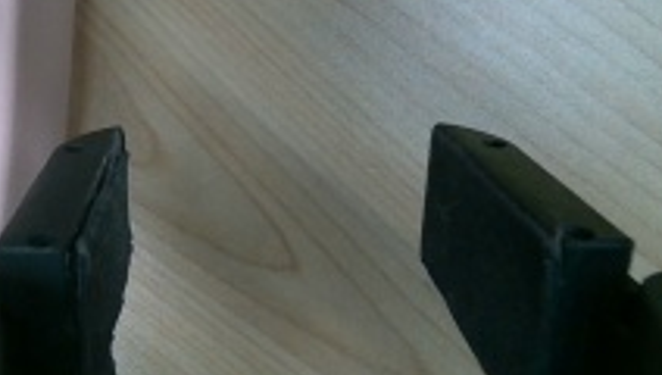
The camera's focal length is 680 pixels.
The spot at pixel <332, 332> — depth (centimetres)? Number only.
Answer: 16.2
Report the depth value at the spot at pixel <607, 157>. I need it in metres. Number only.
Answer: 0.171
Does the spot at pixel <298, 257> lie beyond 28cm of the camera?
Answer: no
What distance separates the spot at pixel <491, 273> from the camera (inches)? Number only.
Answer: 3.5
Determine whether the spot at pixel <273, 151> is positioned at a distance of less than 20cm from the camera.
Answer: yes
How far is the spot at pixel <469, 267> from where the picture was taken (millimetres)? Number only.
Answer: 94
